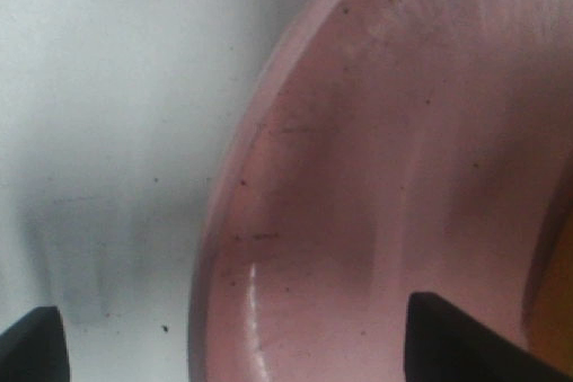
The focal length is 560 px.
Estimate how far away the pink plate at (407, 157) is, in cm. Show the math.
Physical span ≈ 8.7 cm
Edges: (209, 214), (563, 214)
Span in the image = 563 - 209 = 354 px
Distance from the camera = focal length × physical span / span in the image = 560 × 8.7 / 354 = 13.8 cm
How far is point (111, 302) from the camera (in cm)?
13.1
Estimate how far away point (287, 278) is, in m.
0.13
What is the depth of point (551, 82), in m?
0.13
